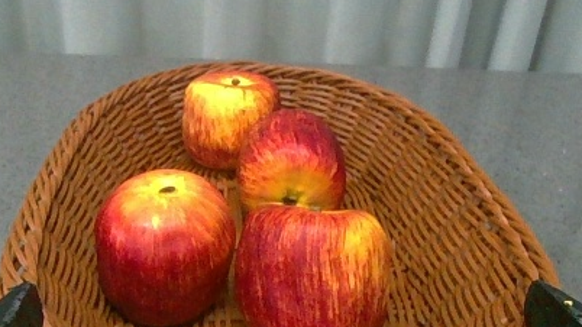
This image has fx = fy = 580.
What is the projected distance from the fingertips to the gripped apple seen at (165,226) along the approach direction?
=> Approximately 13.3 cm
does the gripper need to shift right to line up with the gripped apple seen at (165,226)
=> No
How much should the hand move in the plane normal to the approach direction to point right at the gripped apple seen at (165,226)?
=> 3.3 cm to the left, 8.0 cm down
